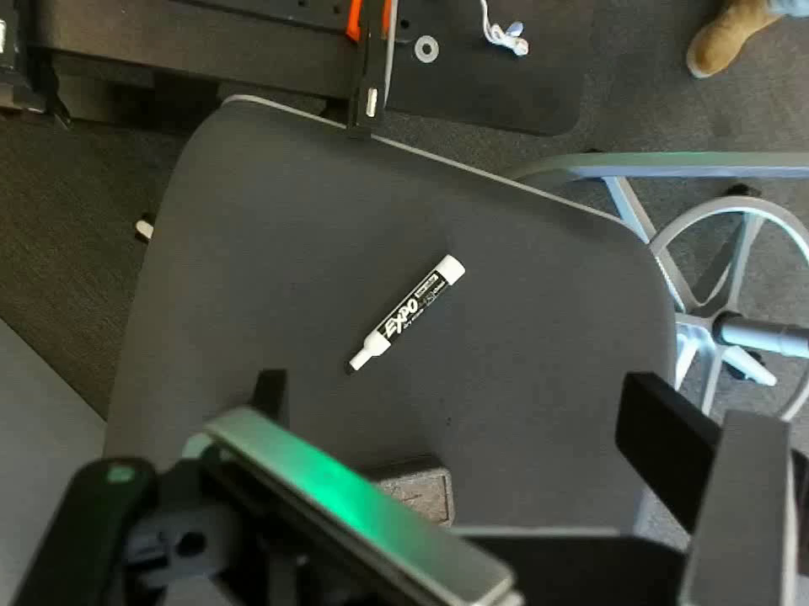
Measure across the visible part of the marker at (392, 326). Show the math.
True span ≈ 11.9 cm
Endpoints: (349, 369), (458, 261)
Apparent span = √((458 − 349)² + (369 − 261)²) = 153 px
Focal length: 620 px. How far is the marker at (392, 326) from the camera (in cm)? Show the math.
Depth = focal length × true span / apparent span = 620 × 11.9 / 153 = 48.2 cm
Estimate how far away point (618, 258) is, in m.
0.52
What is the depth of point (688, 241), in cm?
132.3
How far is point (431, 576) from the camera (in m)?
0.07
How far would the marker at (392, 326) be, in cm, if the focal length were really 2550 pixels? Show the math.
Depth = focal length × true span / apparent span = 2550 × 11.9 / 153 = 198.3 cm
